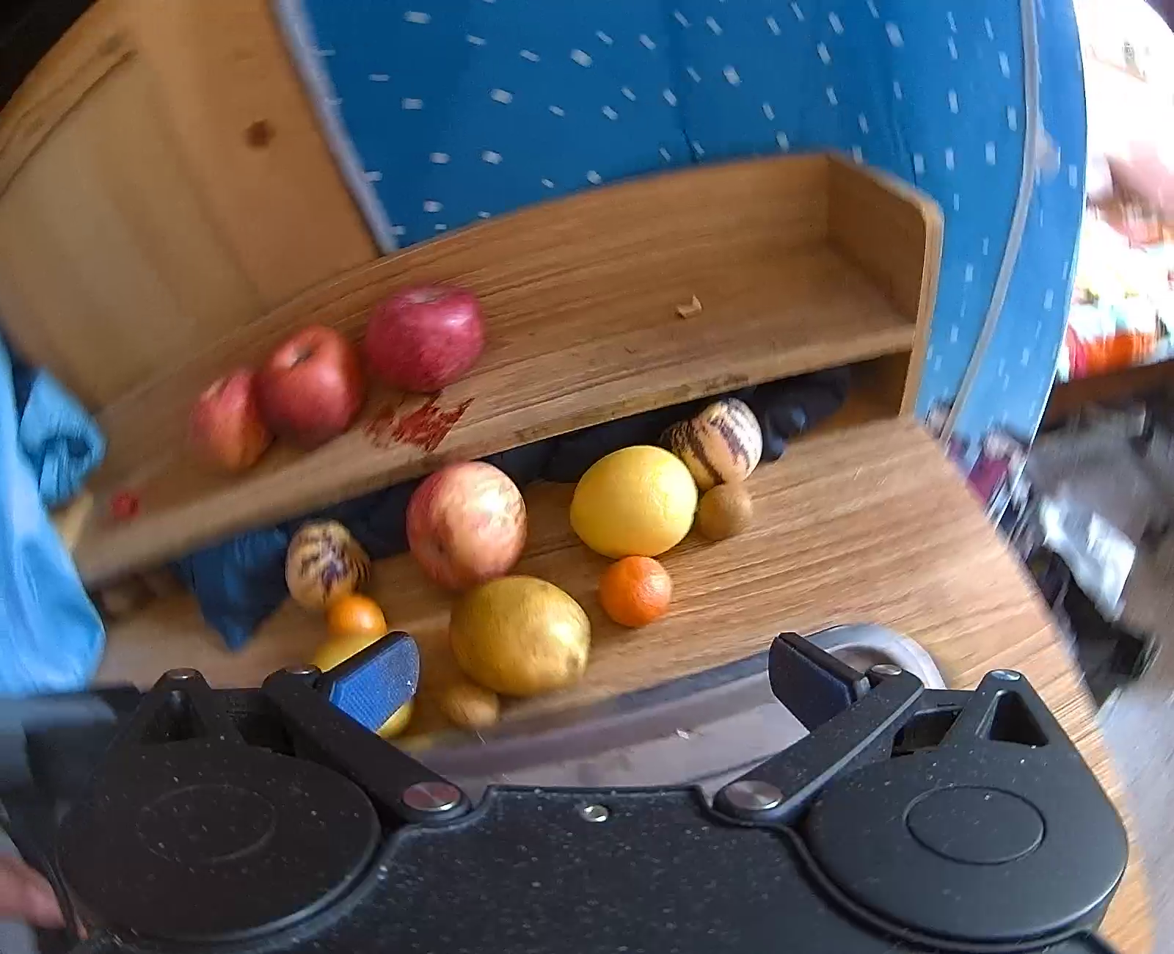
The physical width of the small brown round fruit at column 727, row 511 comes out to 1 inch.
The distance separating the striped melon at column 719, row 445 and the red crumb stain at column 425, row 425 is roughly 6 inches.
